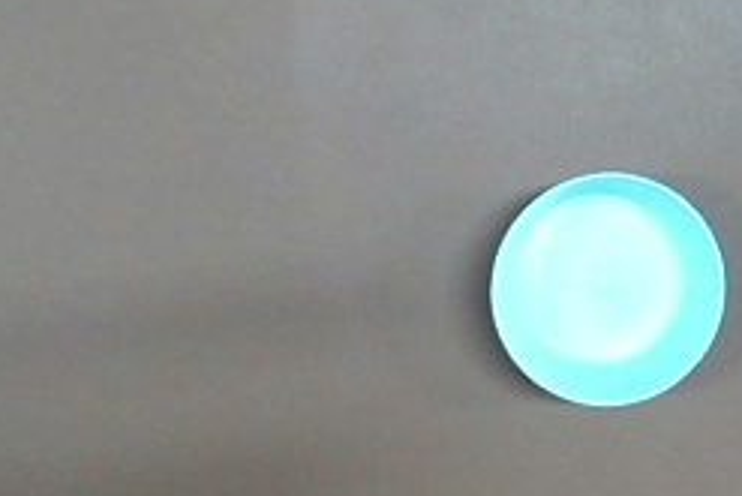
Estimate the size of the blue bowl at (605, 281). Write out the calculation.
Real span ≈ 12.3 cm
Edges: (525, 372), (693, 204)
Span in the image = √((693 - 525)² + (372 - 204)²) = 238 px
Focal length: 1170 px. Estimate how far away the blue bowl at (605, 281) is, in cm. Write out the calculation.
Distance = focal length × real span / span in the image = 1170 × 12.3 / 238 = 60.5 cm
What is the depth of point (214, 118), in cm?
61.6
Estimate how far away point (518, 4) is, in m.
0.61
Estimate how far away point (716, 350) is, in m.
0.64
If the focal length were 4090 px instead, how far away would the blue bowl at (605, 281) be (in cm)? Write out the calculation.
Distance = focal length × real span / span in the image = 4090 × 12.3 / 238 = 211.4 cm
